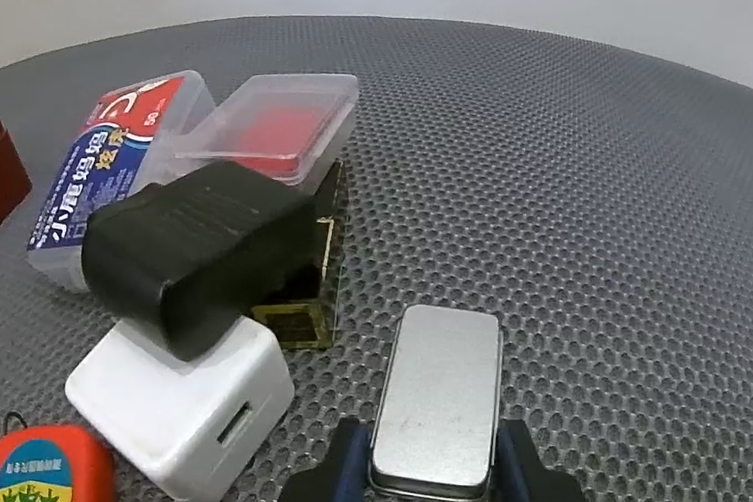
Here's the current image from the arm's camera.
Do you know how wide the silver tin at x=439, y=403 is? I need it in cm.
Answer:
Close to 3.3 cm.
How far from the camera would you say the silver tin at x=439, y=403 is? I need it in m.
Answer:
It's about 0.129 m away.
